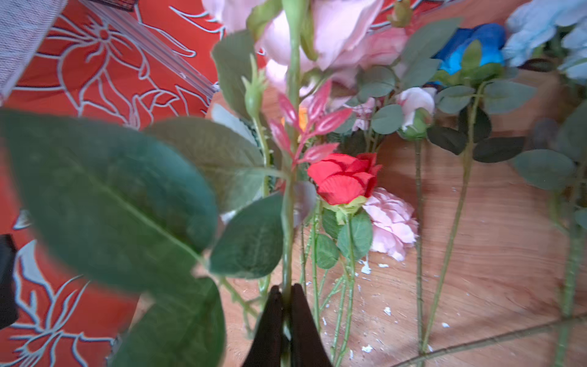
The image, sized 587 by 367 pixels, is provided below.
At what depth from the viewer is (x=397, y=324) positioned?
217mm

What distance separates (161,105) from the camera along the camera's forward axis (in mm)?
614

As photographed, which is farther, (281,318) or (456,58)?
(456,58)

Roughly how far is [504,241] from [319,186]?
6.95 inches

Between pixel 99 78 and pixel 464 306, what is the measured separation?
2.576 ft

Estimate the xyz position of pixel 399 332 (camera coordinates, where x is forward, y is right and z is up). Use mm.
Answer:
(214, 117, -152)

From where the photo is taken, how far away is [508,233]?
190mm

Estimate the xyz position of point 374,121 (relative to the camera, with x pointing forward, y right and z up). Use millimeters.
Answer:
(257, 110, 65)

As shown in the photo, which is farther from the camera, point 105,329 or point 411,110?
point 105,329

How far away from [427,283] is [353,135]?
0.175 meters

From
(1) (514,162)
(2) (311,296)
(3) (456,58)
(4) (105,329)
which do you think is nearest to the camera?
(1) (514,162)

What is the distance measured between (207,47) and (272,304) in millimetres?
658

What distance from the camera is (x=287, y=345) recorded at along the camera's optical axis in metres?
0.071

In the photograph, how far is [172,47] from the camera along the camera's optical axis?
59.7 cm

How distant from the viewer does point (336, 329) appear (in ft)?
0.812

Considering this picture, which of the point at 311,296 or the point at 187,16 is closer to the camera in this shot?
the point at 311,296

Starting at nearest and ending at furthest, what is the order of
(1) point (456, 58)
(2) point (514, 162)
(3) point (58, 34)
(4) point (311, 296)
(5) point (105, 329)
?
1. (2) point (514, 162)
2. (1) point (456, 58)
3. (4) point (311, 296)
4. (3) point (58, 34)
5. (5) point (105, 329)

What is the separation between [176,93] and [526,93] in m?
0.751

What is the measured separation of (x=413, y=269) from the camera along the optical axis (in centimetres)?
22.5

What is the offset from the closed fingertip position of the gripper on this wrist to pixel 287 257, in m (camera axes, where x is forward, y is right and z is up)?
(-0.007, 0.001, 0.019)

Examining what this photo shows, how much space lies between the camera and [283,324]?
0.073 meters

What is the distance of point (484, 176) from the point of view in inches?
8.44

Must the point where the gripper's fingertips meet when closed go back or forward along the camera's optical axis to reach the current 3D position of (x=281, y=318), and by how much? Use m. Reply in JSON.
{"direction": "back", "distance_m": 0.020}

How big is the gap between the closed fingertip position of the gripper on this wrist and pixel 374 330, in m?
0.198

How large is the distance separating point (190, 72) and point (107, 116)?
0.265m

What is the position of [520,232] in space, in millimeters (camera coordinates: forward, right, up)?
(186, 213, -47)

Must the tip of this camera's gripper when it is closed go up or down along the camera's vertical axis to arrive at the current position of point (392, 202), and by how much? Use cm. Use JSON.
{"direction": "up", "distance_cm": 2.6}
